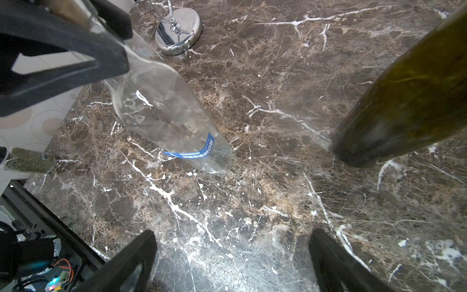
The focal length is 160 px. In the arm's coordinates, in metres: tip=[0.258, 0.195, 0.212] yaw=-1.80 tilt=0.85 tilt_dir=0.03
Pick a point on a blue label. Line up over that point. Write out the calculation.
Blue label: at (200, 153)
Where the gripper would land: (266, 220)
Error right in the image ~ -0.058 m
Error up in the image ~ 0.071 m
Image right, in the arm's axes = (cos(yaw), sin(yaw)) = (cos(-1.80), sin(-1.80)) = (-0.227, -0.974)
Image up, in the arm's axes = (-sin(yaw), cos(yaw)) = (0.974, -0.227)
Move = error right * image right + error up * image up = -0.058 * (-0.227, -0.974) + 0.071 * (0.974, -0.227) = (0.082, 0.040) m
Target = tip + move = (0.258, 0.195) + (0.082, 0.040) = (0.340, 0.235) m
Distance to move = sqrt(0.082**2 + 0.040**2) = 0.091 m
Lined up before moving (within 0.02 m)? 0.091 >= 0.02, so no
